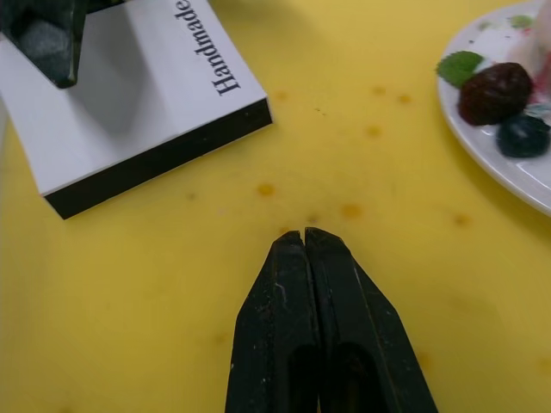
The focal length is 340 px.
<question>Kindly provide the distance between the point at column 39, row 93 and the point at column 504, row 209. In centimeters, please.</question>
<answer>It's about 16.6 centimeters.</answer>
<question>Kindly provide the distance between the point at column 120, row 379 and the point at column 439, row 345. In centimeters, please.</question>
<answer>It's about 8.5 centimeters.</answer>
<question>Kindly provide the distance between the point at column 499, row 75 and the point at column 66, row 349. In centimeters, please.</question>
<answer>It's about 15.3 centimeters.</answer>
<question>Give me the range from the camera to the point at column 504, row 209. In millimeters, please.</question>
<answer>I'd say 106 millimeters.</answer>
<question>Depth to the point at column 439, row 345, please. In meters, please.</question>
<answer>Its depth is about 0.086 meters.</answer>
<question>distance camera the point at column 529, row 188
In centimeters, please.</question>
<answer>I'd say 9.6 centimeters.</answer>
